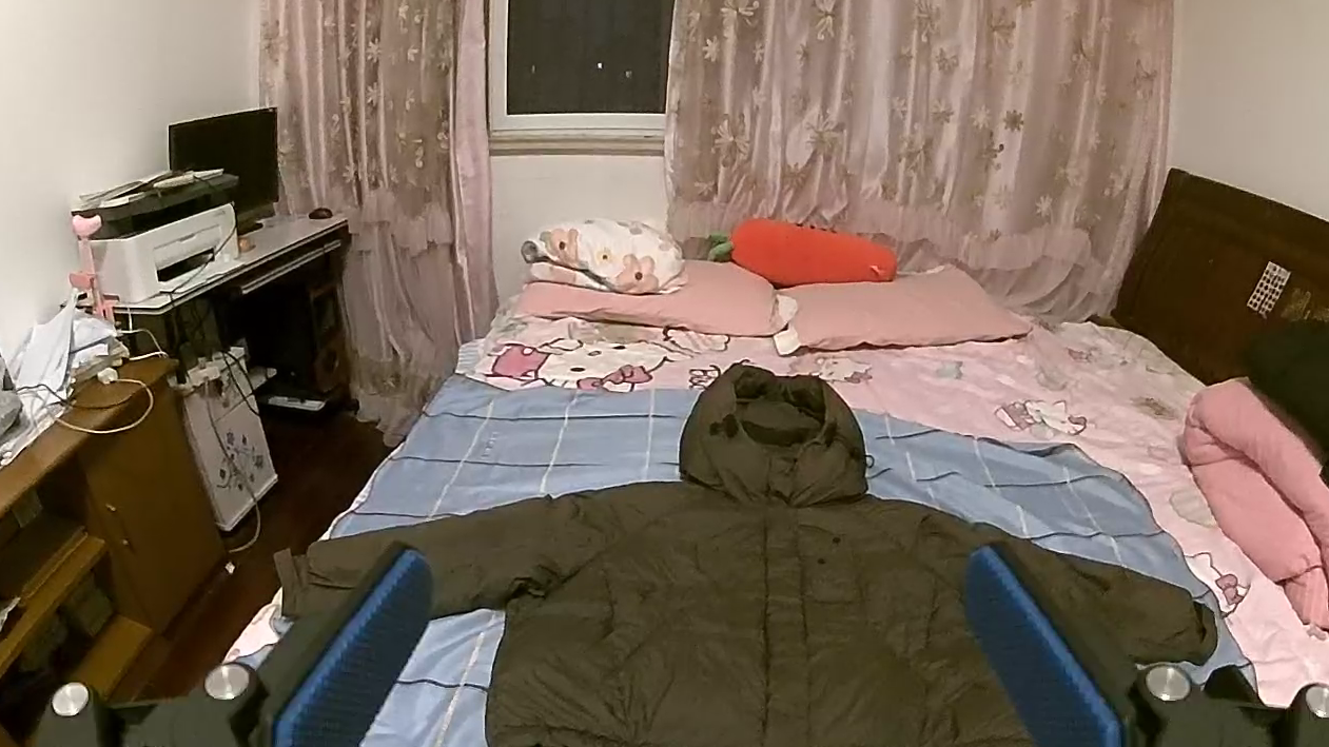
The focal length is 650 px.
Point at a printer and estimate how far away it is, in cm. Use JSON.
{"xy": [158, 250], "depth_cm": 115.6}
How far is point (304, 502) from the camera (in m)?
1.665
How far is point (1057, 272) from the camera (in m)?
1.860
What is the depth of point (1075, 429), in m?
1.224
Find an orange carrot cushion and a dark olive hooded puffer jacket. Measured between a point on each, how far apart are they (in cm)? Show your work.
Orange carrot cushion: at (810, 250), depth ~ 184.8 cm
Dark olive hooded puffer jacket: at (757, 621), depth ~ 74.6 cm
Difference in the image plane ~ 69.4 cm
Depth difference = 184.8 - 74.6 = 110.2 cm
Total distance = sqrt(difference in the image plane**2 + depth difference**2) = sqrt(69.4**2 + 110.2**2) = 130.2 cm
